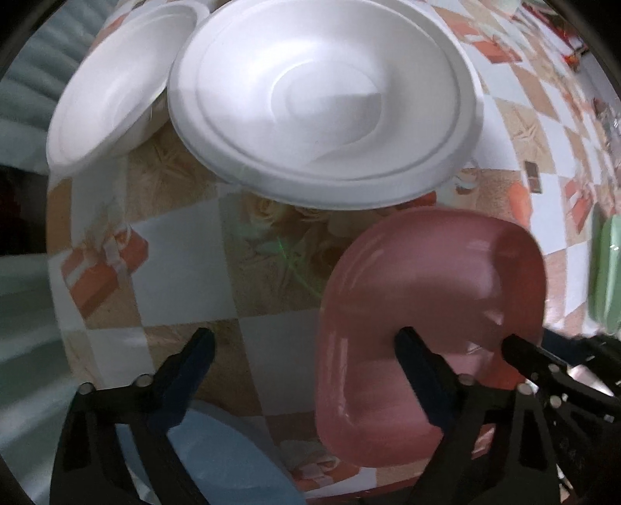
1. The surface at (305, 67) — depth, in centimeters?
Around 8.4 centimeters.
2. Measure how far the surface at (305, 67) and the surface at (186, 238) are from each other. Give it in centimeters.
My estimate is 9.6 centimeters.
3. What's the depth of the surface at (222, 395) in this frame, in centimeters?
Maybe 10.6 centimeters.
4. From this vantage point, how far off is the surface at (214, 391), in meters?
I'd say 0.105 meters.
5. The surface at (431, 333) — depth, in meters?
Approximately 0.099 meters.
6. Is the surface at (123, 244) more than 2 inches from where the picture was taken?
yes
